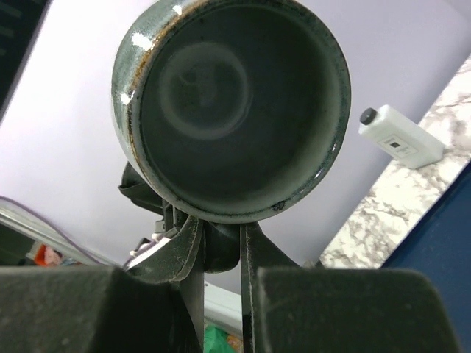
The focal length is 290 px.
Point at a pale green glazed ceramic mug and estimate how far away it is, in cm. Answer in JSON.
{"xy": [231, 88], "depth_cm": 13.7}
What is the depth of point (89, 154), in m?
0.753
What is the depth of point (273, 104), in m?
0.136
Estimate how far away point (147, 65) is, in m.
0.087
